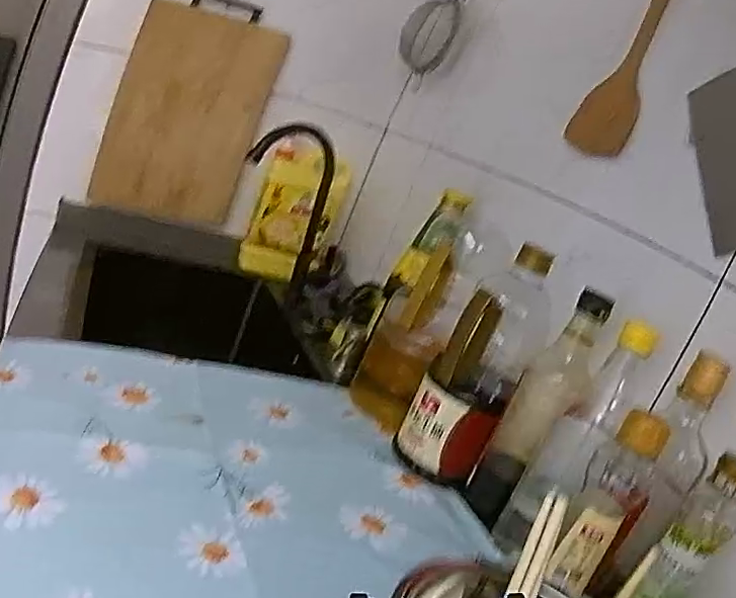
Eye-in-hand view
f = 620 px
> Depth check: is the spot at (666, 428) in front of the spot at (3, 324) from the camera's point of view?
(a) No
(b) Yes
b
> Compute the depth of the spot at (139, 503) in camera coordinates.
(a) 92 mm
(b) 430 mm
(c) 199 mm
b
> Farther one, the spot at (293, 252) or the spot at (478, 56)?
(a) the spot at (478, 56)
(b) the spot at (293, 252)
b
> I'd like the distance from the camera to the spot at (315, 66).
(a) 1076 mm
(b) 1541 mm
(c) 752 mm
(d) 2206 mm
a
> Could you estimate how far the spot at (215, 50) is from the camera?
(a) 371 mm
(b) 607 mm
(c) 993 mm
c
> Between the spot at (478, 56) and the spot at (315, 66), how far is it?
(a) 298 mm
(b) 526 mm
a
